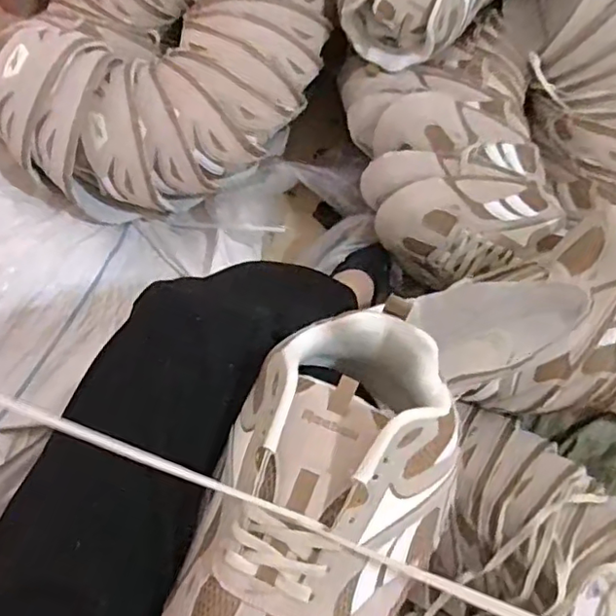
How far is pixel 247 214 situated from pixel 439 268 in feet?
0.79

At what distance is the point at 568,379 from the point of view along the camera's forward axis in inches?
24.04

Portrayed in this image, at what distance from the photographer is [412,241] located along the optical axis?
0.72 metres

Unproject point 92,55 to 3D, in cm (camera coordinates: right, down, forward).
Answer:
(-23.3, -26.4, 63.0)

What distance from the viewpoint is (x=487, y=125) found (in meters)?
0.73

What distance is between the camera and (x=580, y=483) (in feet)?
2.00

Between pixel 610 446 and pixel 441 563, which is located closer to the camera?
pixel 441 563

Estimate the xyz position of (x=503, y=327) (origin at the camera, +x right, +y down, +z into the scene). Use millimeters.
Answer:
(174, 22, 581)

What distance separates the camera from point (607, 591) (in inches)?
24.48

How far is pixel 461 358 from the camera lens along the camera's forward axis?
59.0cm

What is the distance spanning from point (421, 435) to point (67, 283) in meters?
0.48

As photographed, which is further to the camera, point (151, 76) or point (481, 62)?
point (481, 62)

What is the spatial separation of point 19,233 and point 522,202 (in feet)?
1.86

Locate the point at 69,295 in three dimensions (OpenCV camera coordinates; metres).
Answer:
(-0.276, -0.012, 0.651)

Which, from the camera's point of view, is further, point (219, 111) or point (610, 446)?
point (610, 446)

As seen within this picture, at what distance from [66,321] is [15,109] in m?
0.23

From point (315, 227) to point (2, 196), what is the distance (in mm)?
400

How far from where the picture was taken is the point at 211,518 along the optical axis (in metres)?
0.34

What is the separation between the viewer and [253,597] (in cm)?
30.3

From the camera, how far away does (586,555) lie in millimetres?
562

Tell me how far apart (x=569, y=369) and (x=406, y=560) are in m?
0.33
